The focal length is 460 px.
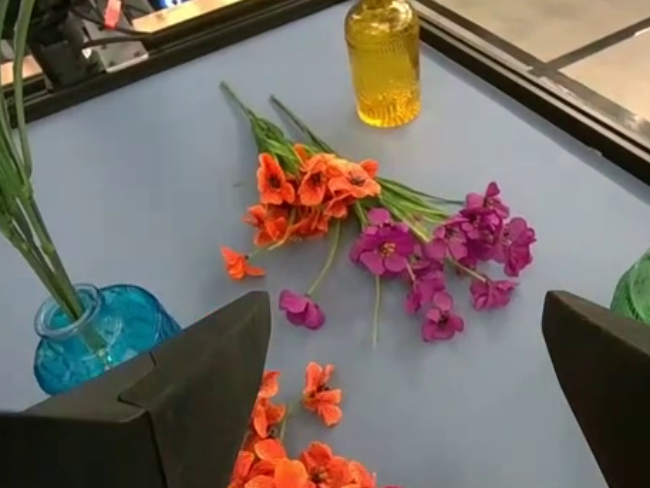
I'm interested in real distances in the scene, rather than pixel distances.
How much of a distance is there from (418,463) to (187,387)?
218mm

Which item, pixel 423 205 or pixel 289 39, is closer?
pixel 423 205

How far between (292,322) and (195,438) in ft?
0.810

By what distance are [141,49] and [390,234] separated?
1.502 feet

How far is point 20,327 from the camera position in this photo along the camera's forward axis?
0.365 m

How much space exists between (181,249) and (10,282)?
0.139 m

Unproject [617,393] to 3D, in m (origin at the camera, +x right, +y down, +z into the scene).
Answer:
(0.051, 0.026, 0.075)

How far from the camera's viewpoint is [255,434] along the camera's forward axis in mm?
246

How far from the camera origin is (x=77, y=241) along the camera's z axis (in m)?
0.415

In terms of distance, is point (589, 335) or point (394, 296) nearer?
point (589, 335)

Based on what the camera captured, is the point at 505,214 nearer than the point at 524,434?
No

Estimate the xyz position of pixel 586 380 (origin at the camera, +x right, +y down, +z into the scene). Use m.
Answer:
(0.050, 0.026, 0.084)

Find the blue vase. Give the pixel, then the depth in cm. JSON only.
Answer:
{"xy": [90, 345], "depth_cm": 22.7}

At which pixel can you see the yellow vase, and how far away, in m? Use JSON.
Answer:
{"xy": [384, 53], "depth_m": 0.385}

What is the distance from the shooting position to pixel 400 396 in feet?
0.901

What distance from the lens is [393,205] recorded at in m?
0.341

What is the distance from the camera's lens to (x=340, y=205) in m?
0.327

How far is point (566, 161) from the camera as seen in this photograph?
0.369m

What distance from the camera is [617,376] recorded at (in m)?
0.075
